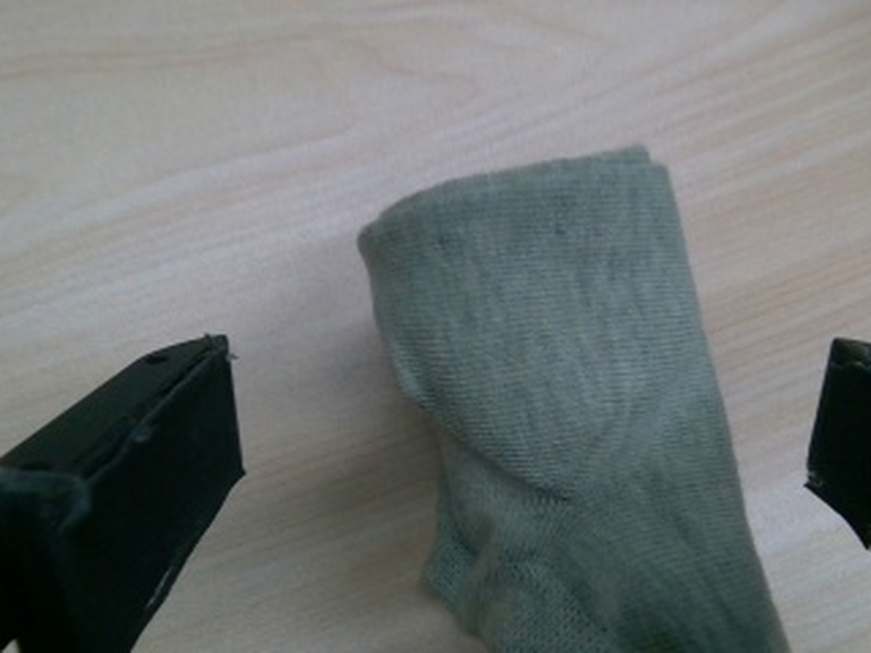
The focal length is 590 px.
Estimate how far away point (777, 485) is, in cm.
13.4
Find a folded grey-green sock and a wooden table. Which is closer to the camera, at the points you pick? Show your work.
Folded grey-green sock: pixel (575, 409), depth ≈ 8.8 cm
Wooden table: pixel (99, 164), depth ≈ 13.5 cm
Depths: 8.8 < 13.5
Answer: folded grey-green sock
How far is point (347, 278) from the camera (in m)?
0.135
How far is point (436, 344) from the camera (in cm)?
9.1
